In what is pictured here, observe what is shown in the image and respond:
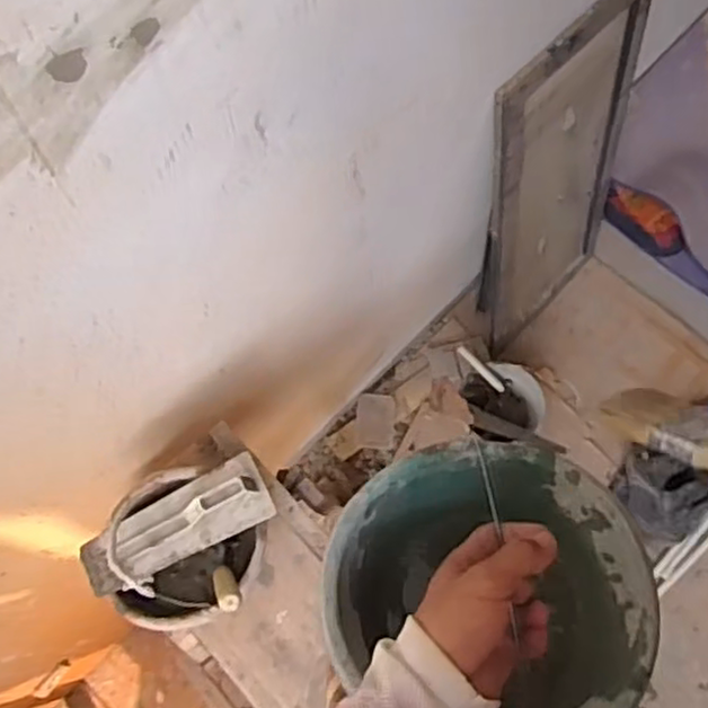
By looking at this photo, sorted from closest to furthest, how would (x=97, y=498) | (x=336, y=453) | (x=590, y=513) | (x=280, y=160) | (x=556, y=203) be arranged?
(x=590, y=513) → (x=280, y=160) → (x=97, y=498) → (x=556, y=203) → (x=336, y=453)

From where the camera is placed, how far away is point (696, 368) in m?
2.580

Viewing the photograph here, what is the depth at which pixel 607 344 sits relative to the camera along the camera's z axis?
2.539 metres

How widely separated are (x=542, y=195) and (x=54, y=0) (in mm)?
1614

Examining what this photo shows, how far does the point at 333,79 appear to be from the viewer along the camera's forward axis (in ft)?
3.492

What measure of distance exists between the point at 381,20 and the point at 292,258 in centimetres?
46.5

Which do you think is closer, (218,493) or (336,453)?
(218,493)

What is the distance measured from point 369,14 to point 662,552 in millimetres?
1844

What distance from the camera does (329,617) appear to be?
2.160ft

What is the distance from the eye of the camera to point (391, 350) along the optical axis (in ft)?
7.877

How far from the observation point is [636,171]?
2590 mm

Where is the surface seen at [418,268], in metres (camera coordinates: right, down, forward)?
(0.171, -0.225, 1.997)

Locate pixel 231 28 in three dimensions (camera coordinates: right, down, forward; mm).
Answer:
(-132, -353, 817)

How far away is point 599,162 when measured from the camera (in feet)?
7.391

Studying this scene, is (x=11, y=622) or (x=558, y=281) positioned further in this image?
(x=558, y=281)

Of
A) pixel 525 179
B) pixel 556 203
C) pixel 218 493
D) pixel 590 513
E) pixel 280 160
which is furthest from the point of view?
pixel 556 203

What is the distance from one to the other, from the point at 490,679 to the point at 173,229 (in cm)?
74.3

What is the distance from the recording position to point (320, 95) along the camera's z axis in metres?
1.067

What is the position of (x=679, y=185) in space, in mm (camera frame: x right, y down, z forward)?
(1143, -593, 2618)

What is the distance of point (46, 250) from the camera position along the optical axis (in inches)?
34.21

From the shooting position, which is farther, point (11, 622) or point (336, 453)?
point (336, 453)

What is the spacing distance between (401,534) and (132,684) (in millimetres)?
1741

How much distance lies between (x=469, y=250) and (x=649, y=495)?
0.882m
